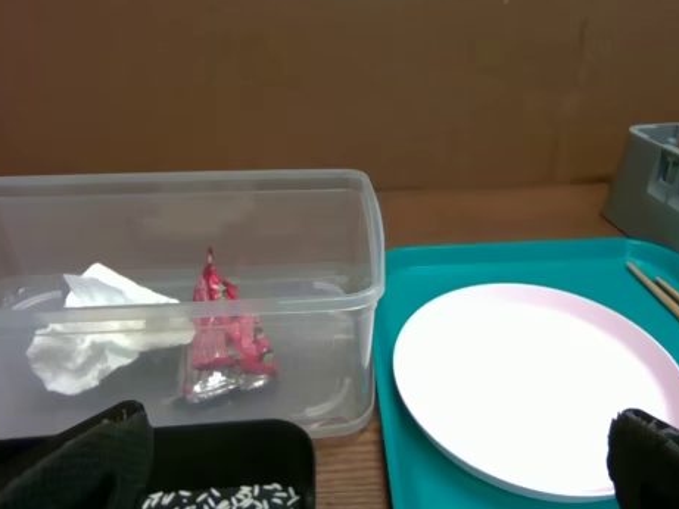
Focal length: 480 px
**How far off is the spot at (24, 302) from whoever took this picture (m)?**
Maybe 0.416 m.

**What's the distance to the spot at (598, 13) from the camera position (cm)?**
Depth: 52.0 cm.

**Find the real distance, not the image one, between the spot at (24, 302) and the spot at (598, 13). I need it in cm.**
Just about 64.6 cm.

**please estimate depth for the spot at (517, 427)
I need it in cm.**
About 28.0 cm from the camera.

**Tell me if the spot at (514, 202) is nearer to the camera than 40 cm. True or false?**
False.

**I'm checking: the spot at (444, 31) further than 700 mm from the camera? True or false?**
False.

